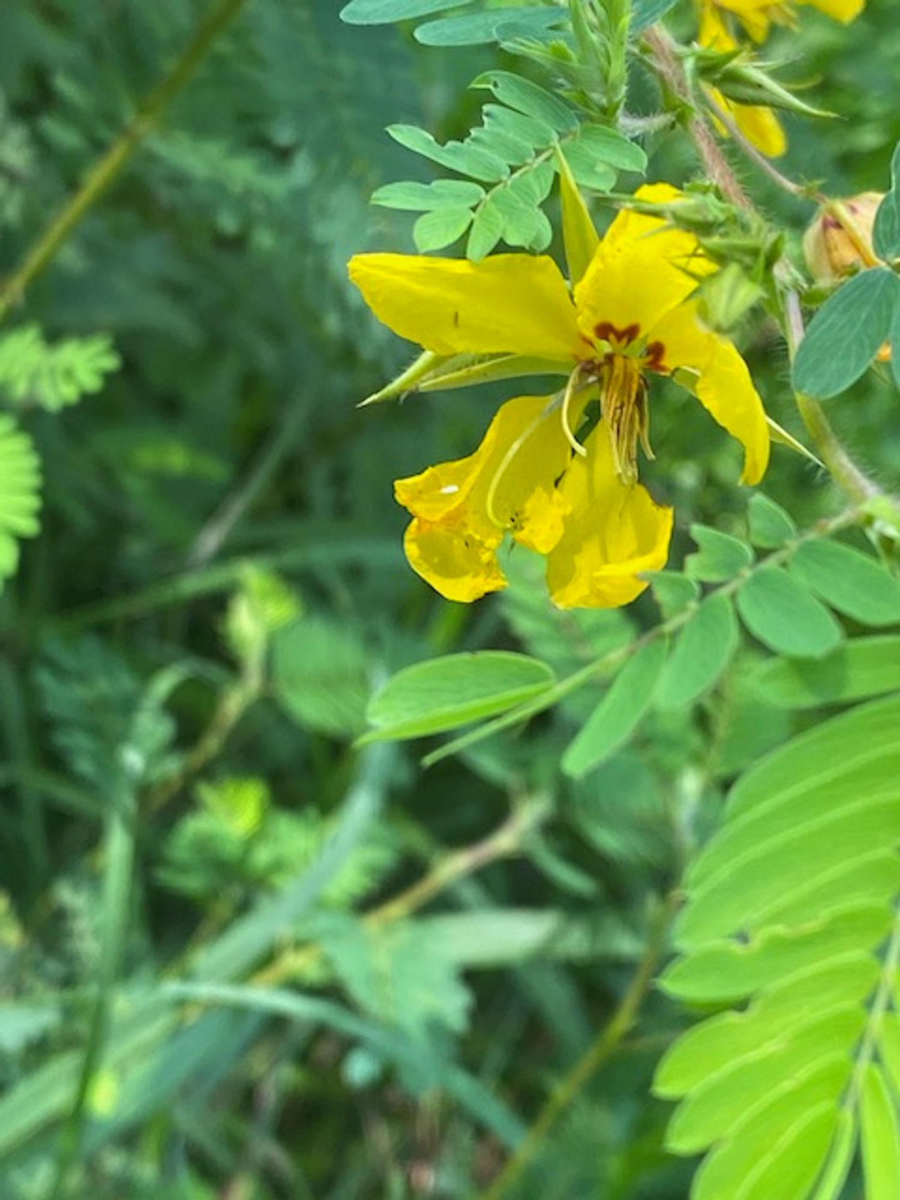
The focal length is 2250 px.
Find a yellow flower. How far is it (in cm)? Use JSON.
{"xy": [541, 429], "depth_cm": 18.9}
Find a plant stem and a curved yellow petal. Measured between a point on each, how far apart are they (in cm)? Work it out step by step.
Plant stem: at (792, 313), depth ≈ 17.5 cm
Curved yellow petal: at (471, 302), depth ≈ 18.0 cm
Gap in the image plane ≈ 2.5 cm
Depth gap = 18.0 − 17.5 = 0.5 cm
Distance = √(gap in the image plane² + depth gap²) = √(2.5² + 0.5²) = 2.5 cm
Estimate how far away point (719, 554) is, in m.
0.203
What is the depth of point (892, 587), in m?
0.196
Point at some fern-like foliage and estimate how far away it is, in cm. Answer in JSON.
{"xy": [506, 169], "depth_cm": 17.7}
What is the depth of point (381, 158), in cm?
26.9
